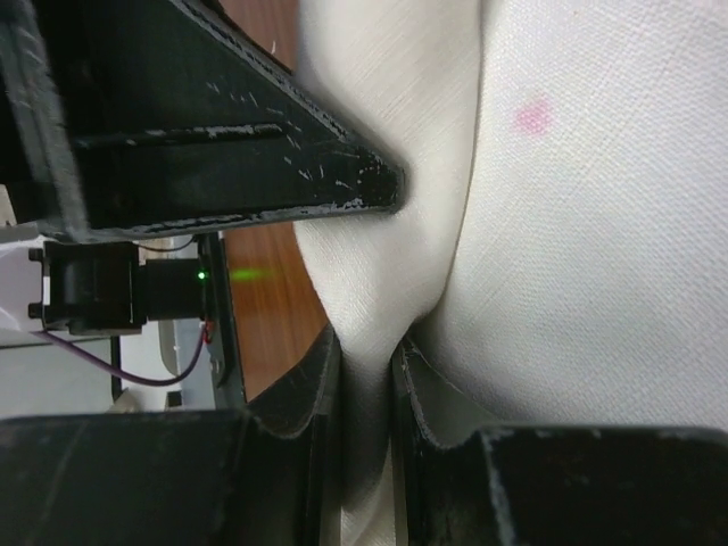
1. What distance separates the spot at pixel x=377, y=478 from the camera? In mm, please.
123 mm
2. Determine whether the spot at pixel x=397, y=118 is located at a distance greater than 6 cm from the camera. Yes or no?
yes
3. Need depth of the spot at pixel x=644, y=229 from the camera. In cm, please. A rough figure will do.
8 cm
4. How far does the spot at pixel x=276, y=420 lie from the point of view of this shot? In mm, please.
73 mm
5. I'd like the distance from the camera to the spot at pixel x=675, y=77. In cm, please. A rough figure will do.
7 cm
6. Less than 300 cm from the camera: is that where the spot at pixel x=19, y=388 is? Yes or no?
yes
